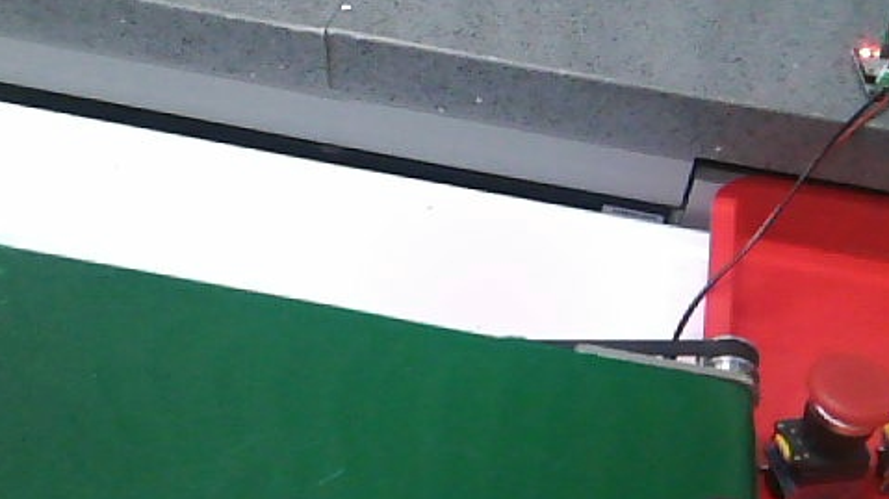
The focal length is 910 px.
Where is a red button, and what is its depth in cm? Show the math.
Pixel: (858, 399)
Edges: (827, 356), (878, 425)
Span in the image = sqrt((878 - 827)^2 + (425 - 356)^2) = 86 px
Actual span: about 3.5 cm
Distance = focal length * actual span / span in the image = 910 * 3.5 / 86 = 37.0 cm
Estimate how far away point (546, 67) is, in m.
0.501
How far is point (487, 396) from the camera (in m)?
0.374
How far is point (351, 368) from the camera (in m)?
0.380
